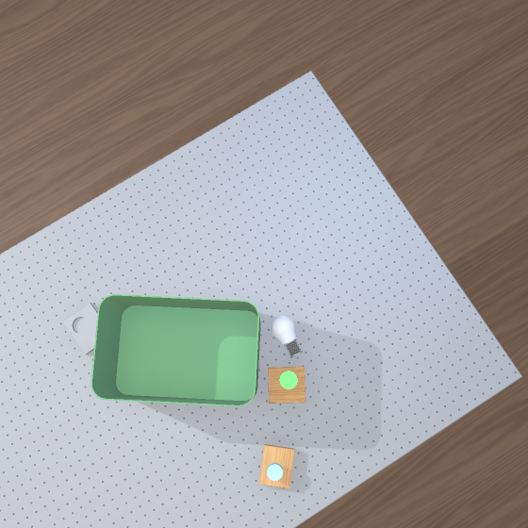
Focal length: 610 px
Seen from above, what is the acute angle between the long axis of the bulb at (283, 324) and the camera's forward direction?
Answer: 23°
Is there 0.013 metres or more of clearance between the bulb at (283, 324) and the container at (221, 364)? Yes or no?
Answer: yes
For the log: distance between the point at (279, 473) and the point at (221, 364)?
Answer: 0.209 metres
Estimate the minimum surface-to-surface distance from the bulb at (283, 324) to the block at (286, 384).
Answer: 0.015 metres
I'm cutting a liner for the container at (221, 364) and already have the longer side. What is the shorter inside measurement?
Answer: 0.158 metres
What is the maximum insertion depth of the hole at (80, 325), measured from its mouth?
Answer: 0.006 metres
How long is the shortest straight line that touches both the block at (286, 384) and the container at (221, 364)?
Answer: 0.016 metres
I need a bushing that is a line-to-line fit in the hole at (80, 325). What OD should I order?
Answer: 0.030 metres
